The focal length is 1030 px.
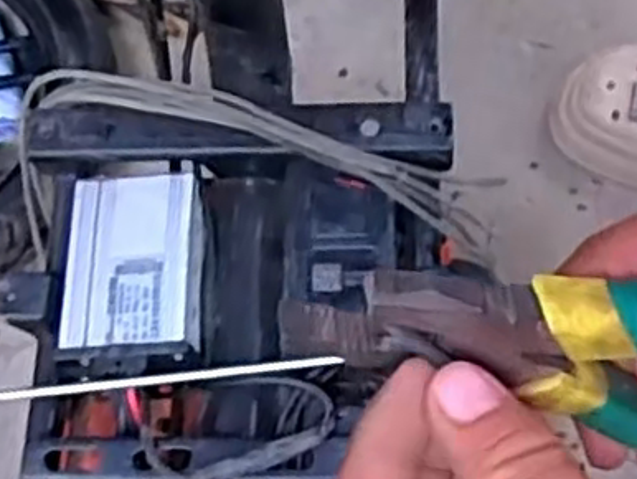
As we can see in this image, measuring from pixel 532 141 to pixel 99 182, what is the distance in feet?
1.440

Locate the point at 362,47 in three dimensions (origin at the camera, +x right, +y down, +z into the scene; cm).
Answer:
(3.9, -17.2, 92.6)

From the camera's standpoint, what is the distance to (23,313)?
0.554m

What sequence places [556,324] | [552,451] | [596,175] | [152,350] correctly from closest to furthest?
[552,451] → [556,324] → [152,350] → [596,175]

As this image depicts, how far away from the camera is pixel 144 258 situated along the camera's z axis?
0.558m

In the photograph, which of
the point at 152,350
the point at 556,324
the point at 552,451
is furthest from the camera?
the point at 152,350

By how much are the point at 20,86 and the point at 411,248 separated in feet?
1.527

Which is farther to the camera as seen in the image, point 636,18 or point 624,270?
point 636,18

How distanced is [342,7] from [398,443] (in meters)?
0.749

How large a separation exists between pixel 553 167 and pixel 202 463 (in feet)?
1.562

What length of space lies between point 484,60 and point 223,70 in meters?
0.414

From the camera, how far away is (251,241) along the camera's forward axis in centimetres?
58.1

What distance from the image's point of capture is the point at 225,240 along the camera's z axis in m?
0.586

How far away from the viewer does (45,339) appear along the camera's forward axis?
22.11 inches

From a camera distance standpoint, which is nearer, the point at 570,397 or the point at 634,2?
the point at 570,397

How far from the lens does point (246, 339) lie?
1.834ft

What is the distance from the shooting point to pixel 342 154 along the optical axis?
1.808 ft

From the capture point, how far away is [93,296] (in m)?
0.556

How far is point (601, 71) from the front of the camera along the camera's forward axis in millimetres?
844

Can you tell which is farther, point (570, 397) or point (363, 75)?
point (363, 75)

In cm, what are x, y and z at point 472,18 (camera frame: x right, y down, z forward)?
(14.3, -20.4, 95.1)

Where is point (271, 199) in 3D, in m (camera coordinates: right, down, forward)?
(-0.027, -0.023, 0.595)

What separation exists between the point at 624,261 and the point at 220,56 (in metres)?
0.353
